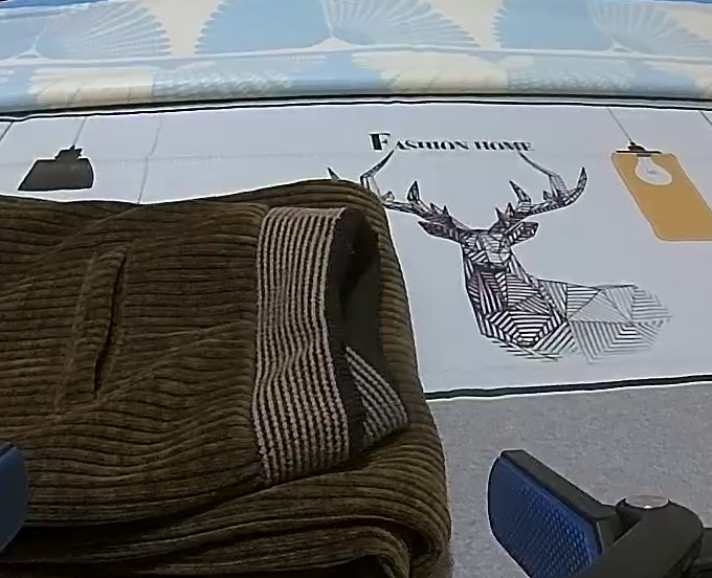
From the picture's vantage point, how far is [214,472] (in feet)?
0.898

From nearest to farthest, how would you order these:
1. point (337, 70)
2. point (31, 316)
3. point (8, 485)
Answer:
point (8, 485) < point (31, 316) < point (337, 70)

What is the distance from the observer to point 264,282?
0.350 metres

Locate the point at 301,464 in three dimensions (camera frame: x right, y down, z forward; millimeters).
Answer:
(-20, 65, 287)

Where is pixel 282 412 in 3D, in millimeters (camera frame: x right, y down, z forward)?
(-28, 47, 296)

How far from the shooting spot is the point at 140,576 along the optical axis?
28.0 cm

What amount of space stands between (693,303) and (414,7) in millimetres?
468

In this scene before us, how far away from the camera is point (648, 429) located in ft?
1.241

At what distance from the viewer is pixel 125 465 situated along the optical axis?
0.905 feet

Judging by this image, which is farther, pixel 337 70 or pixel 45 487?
pixel 337 70

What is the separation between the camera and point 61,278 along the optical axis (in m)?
0.367

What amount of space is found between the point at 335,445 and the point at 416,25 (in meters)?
0.570

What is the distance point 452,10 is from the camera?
0.782 meters

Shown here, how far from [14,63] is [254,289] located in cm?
49.1

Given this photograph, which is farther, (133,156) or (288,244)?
(133,156)

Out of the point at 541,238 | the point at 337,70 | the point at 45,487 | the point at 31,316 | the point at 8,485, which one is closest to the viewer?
the point at 8,485

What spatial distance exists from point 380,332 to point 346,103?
0.324 m

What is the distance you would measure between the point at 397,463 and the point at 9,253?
0.742 feet

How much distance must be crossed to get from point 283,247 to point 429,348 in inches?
4.18

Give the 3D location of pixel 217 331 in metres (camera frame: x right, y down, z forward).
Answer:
(-0.061, 0.019, 0.342)

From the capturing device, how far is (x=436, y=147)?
58.7 centimetres

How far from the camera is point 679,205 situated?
53.9 centimetres

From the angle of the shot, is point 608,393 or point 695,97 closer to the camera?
point 608,393
